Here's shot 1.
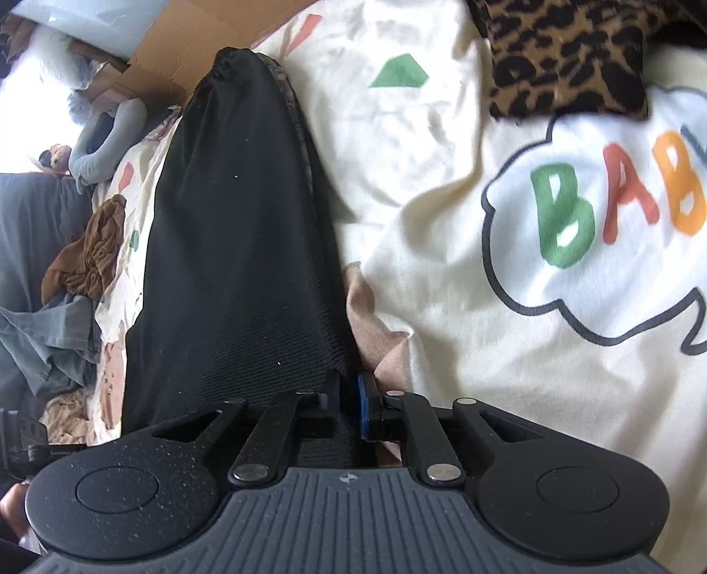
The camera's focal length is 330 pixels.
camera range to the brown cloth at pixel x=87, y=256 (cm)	58.8
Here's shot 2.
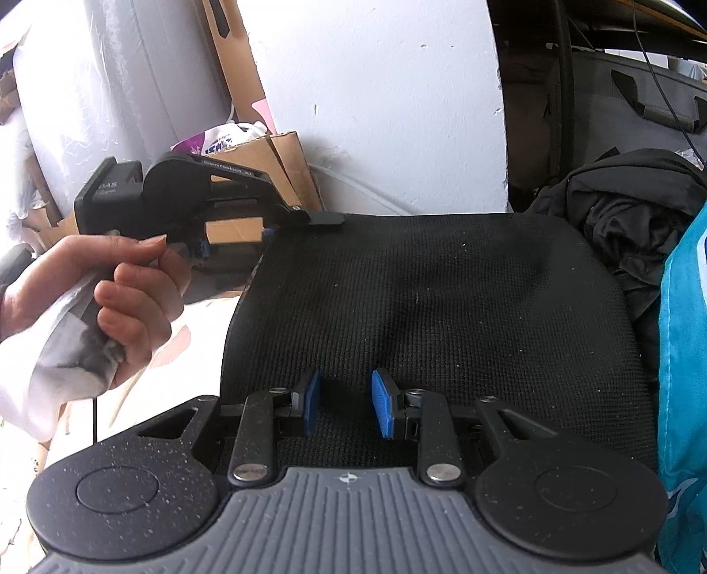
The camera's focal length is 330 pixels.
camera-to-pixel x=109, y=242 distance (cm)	15.5
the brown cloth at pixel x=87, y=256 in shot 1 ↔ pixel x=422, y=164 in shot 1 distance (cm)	77.7
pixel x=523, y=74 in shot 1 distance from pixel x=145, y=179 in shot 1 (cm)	67.4
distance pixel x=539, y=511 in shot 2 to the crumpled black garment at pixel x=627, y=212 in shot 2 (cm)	25.5
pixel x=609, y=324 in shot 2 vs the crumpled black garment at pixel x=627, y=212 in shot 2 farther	crumpled black garment at pixel x=627, y=212 in shot 2
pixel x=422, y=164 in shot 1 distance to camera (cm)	17.6
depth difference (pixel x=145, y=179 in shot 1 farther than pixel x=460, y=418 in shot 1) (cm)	46.7
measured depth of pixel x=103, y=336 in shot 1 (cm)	58.2
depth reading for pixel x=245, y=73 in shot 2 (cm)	52.5
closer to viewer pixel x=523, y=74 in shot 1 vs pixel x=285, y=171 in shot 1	pixel x=523, y=74 in shot 1
